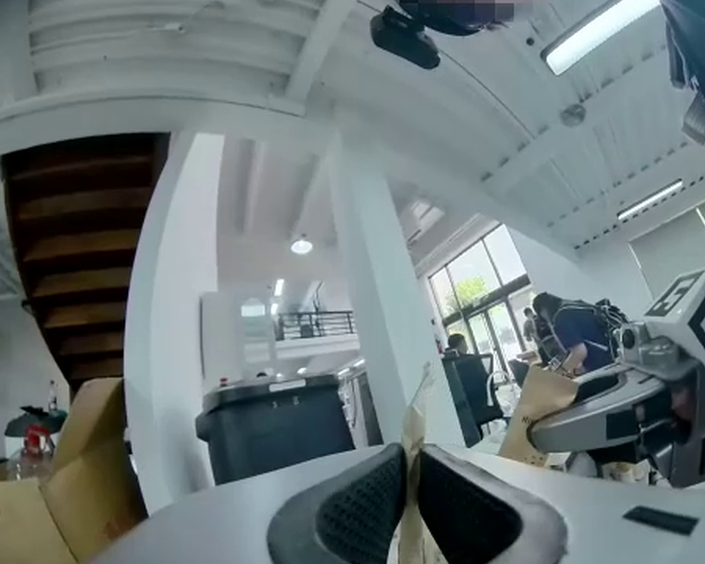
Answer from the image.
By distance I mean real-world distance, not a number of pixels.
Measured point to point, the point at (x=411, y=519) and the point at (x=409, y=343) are 72.8 centimetres apart.
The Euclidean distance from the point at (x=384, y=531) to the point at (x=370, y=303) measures 78.1 centimetres.
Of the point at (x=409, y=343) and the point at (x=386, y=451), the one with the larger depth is the point at (x=409, y=343).
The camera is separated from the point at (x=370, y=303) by 84.2 centimetres.
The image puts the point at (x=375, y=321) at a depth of 81.9 centimetres.
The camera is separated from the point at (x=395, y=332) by 77.0 centimetres.
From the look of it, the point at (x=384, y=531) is 6.4 centimetres from the camera.
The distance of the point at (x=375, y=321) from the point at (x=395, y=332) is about 8.7 centimetres.
